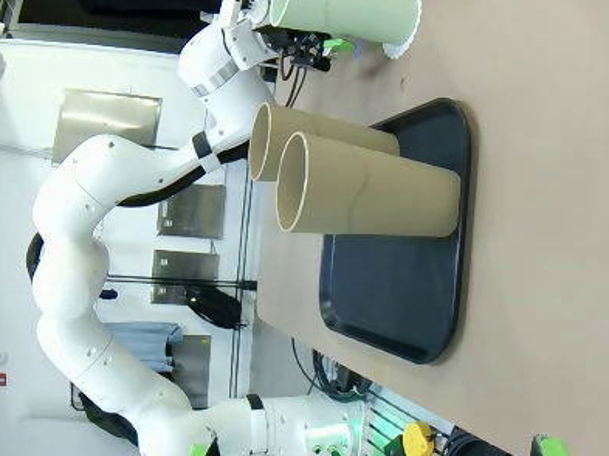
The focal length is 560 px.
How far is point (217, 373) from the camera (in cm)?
440.7
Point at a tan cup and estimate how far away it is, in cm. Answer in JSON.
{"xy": [337, 188], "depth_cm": 44.4}
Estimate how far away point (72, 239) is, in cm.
76.3
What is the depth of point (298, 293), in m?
0.933
